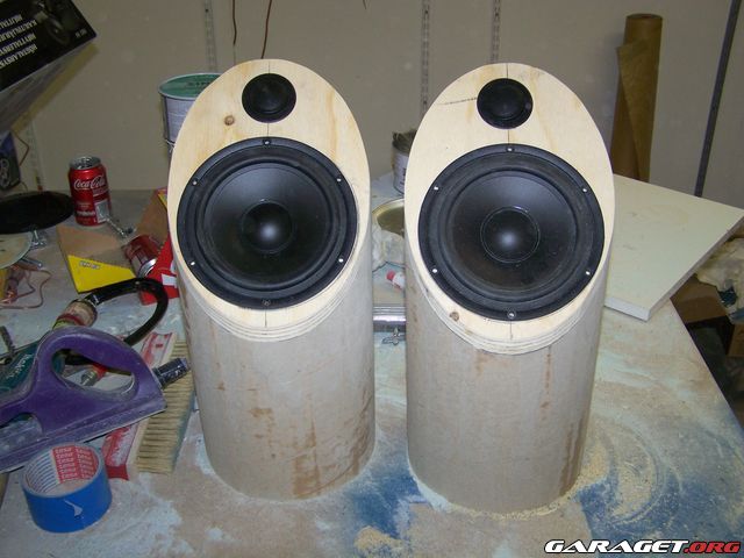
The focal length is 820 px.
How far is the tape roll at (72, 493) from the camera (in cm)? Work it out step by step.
Opposite edges: (22, 488), (110, 488)
Physical size ~ 9.6 cm
Size in pixels = 110 - 22 = 88 px
Depth = focal length * physical size / size in pixels = 820 * 9.6 / 88 = 89.5 cm
